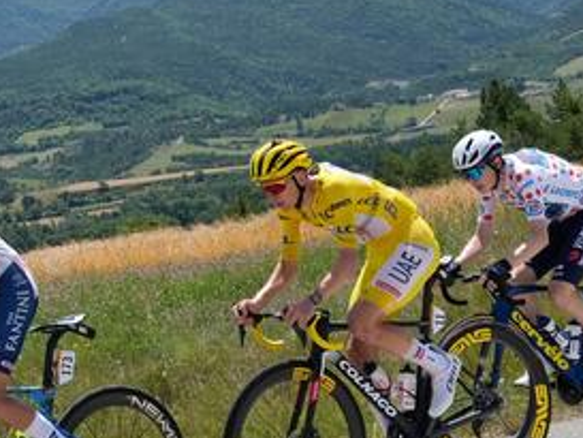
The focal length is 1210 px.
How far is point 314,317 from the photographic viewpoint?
6510 millimetres

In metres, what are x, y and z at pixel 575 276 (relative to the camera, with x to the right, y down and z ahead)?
(1.86, 0.37, 8.12)

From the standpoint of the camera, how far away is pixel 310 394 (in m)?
6.52

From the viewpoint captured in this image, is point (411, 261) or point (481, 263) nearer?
point (411, 261)

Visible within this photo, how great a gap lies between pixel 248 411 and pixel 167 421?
56 cm

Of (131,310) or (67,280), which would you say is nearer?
(131,310)

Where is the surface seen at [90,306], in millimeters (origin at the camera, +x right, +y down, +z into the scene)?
(-2234, 978, 13358)

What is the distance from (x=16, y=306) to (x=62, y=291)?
9.03 metres

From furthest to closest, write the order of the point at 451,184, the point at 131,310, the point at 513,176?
the point at 451,184, the point at 131,310, the point at 513,176

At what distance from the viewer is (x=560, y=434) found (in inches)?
314

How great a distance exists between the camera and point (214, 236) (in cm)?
2085

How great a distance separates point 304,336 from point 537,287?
6.69 ft

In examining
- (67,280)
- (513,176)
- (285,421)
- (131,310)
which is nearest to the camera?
(285,421)

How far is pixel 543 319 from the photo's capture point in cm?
787

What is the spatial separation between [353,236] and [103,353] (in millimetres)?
4832

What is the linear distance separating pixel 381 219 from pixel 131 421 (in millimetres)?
1788

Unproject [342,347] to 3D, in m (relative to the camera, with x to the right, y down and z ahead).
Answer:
(0.28, 0.71, 6.74)

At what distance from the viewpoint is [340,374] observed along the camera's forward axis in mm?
6926

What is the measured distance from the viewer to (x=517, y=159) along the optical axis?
25.9 feet

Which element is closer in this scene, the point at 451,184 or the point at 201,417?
the point at 201,417

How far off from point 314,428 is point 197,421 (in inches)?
95.9

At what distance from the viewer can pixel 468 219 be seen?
15995 millimetres

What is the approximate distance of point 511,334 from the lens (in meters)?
7.42
